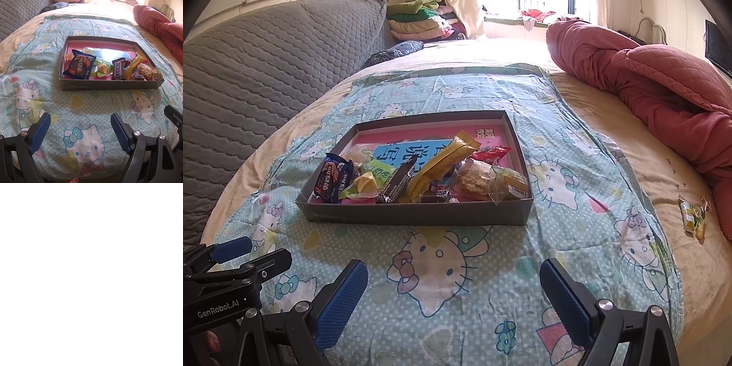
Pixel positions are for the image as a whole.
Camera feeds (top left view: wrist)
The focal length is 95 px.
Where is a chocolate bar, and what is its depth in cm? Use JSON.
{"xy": [118, 71], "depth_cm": 21.9}
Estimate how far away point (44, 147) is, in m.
0.137
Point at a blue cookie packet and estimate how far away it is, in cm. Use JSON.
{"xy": [80, 67], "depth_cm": 21.0}
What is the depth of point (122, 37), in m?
0.403
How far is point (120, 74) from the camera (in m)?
0.216
